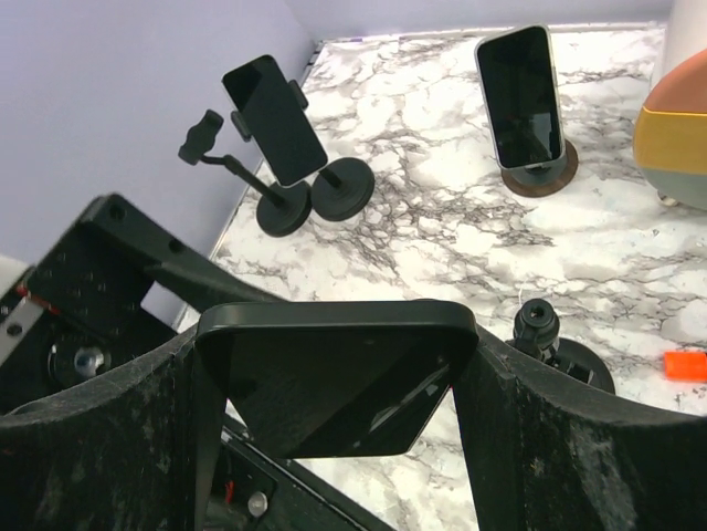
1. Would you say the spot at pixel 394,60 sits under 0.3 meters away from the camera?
no
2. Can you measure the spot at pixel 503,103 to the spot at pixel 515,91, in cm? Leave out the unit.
1.7
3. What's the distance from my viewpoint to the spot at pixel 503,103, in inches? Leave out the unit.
18.8
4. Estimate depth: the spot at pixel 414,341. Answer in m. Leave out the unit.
0.107
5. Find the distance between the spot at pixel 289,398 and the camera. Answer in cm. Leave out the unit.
13.0
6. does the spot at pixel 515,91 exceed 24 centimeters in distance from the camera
yes
